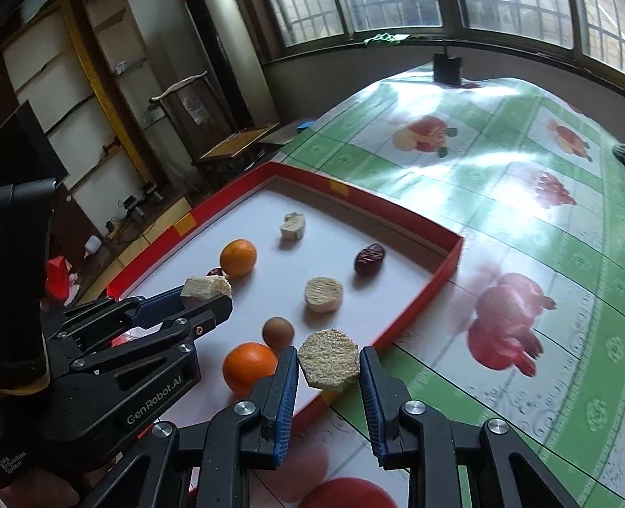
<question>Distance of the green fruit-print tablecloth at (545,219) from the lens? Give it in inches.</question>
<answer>8.1 in</answer>
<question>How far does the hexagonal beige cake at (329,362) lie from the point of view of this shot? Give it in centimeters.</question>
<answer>10.9 cm</answer>
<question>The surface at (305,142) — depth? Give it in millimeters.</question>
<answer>395 mm</answer>
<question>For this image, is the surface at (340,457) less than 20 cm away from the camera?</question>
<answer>yes</answer>
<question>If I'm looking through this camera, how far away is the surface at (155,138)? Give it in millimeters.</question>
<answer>1606 mm</answer>
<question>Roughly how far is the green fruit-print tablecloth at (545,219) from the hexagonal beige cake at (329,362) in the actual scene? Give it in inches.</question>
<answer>10.4 in</answer>
